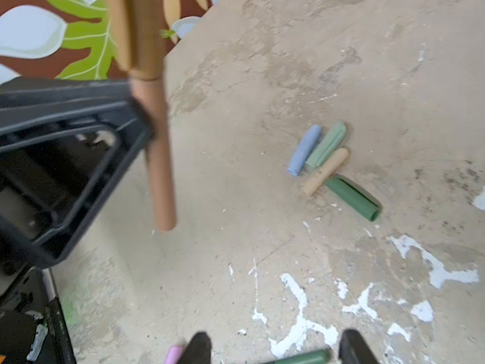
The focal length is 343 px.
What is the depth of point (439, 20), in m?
0.387
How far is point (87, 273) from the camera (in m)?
0.439
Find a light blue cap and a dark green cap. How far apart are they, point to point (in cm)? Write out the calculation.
Light blue cap: at (304, 149), depth ≈ 36.8 cm
Dark green cap: at (354, 199), depth ≈ 31.4 cm
Gap across the image ≈ 5.9 cm
Depth gap = 36.8 - 31.4 = 5.4 cm
Straight-line distance = √(gap across the image² + depth gap²) = √(5.9² + 5.4²) = 8.0 cm
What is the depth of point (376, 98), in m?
0.371
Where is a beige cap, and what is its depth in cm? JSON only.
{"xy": [326, 171], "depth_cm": 34.2}
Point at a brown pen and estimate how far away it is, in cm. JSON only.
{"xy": [157, 148], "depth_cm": 13.6}
